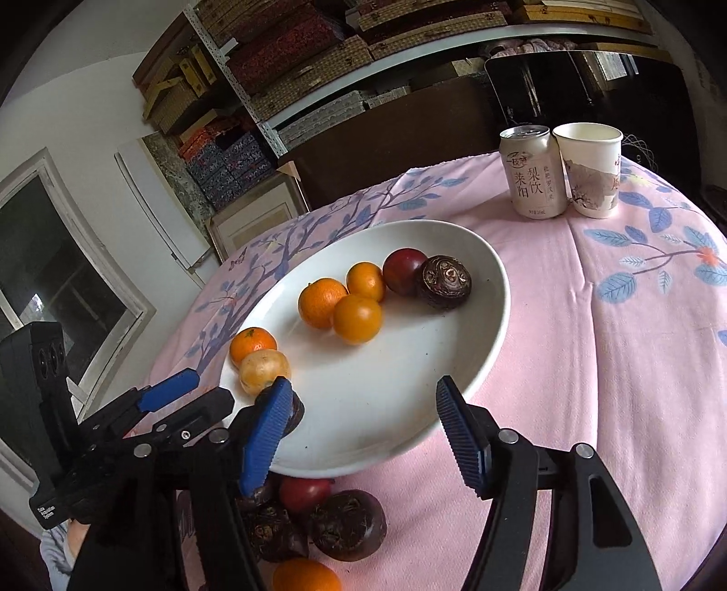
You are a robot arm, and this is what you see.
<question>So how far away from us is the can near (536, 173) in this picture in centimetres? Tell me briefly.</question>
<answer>From where the picture was taken, the can near (536, 173) is about 20.2 cm away.</answer>
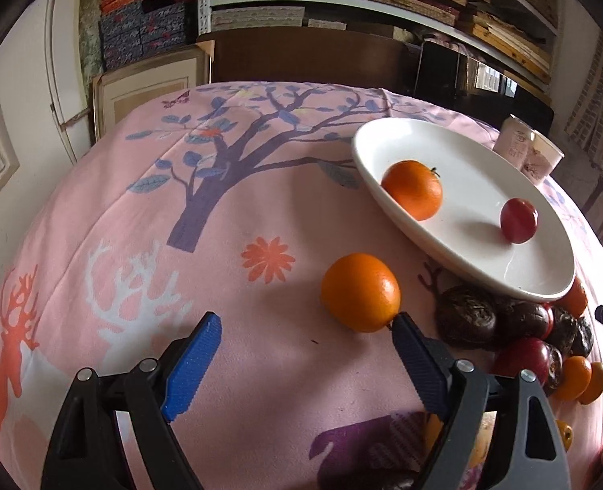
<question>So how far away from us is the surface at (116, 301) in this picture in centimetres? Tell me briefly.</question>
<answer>From where the picture was taken, the surface at (116, 301) is about 11.7 cm away.</answer>
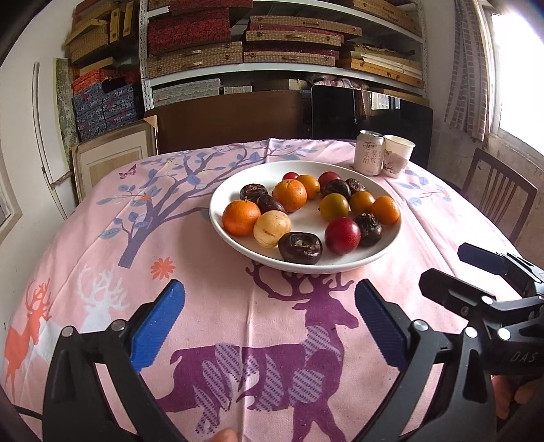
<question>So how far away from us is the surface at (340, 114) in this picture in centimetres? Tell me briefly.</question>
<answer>From where the picture was taken, the surface at (340, 114) is about 99.5 cm away.</answer>
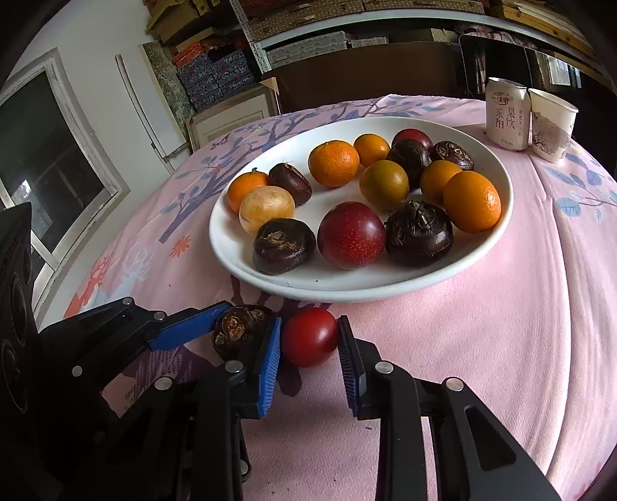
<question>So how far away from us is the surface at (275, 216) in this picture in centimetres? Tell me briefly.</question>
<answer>From where the picture was taken, the surface at (275, 216) is about 16.7 cm away.</answer>
